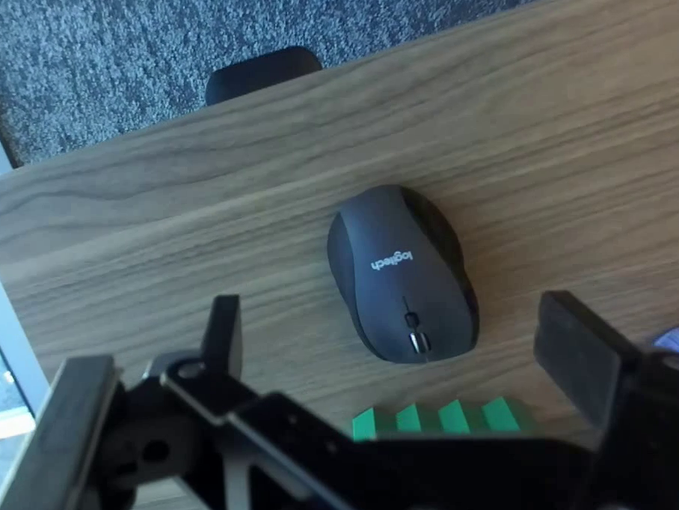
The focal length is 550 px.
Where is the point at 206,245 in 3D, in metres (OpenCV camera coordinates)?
(-0.077, -0.006, 0.311)

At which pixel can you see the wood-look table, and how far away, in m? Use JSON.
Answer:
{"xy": [152, 234], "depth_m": 0.310}

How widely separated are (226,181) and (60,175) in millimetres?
96

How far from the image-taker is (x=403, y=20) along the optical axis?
95.3cm

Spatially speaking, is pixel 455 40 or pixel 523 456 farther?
pixel 455 40

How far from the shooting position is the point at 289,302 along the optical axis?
0.32 m

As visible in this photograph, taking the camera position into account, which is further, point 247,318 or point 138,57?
point 138,57

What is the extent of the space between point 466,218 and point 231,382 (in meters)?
0.22

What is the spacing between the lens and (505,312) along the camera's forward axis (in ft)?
1.05

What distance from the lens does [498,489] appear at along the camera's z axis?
0.09m

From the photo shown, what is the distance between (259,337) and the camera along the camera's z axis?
32.7 cm

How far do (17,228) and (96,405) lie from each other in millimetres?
261

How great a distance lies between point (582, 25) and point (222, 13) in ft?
2.65

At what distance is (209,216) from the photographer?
0.31m

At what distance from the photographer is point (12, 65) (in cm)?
96.9

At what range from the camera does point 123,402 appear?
0.11m

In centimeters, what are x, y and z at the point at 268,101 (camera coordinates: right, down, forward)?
(-3.8, -8.1, 28.9)

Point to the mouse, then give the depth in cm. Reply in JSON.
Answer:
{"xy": [402, 278], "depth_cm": 27.6}

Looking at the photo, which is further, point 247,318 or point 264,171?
point 247,318
